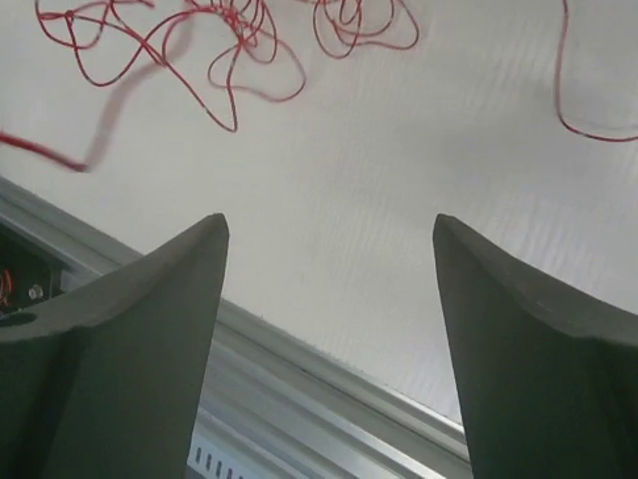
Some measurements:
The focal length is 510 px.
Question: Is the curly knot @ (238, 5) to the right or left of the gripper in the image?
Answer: left

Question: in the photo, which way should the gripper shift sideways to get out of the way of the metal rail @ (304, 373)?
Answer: right

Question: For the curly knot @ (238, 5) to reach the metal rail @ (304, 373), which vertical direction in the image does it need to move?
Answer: down

